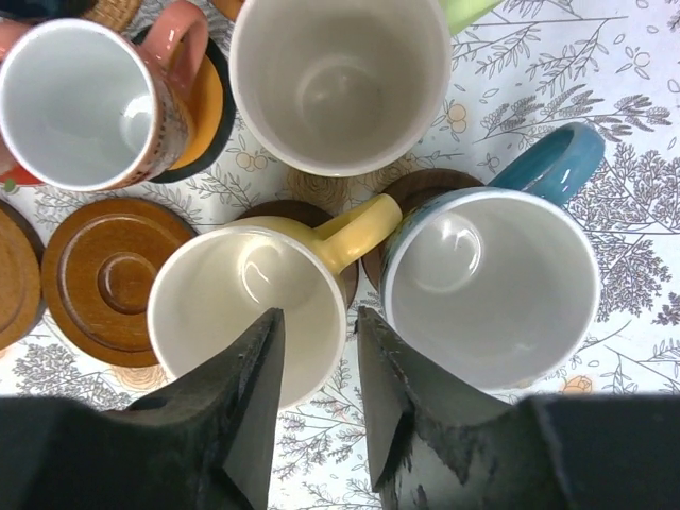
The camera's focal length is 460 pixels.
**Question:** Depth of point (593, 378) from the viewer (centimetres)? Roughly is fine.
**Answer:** 30 centimetres

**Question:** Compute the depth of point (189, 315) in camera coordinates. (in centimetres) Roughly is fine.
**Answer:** 21 centimetres

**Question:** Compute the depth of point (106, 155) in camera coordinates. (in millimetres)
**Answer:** 243 millimetres

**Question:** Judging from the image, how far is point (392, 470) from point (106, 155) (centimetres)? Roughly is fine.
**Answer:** 24 centimetres

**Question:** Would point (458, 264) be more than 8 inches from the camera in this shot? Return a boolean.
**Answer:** True

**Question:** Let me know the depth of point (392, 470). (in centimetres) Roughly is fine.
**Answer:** 7 centimetres

